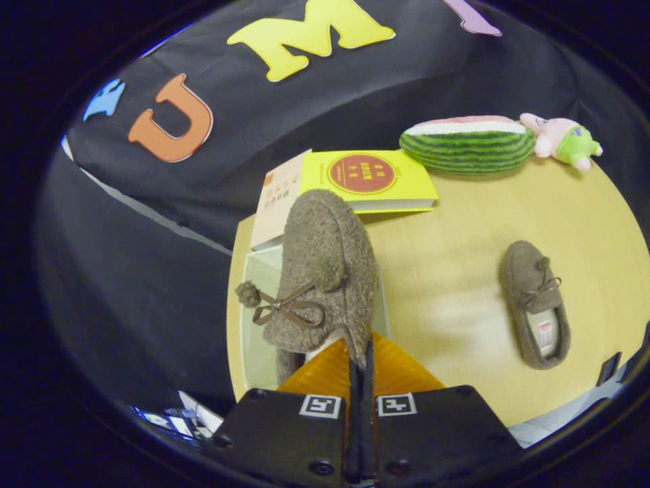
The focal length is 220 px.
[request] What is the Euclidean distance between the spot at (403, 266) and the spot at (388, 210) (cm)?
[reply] About 12.4 cm.
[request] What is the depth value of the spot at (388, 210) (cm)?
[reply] Roughly 39.4 cm.
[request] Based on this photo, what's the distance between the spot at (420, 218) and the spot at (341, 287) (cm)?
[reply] Roughly 35.3 cm.
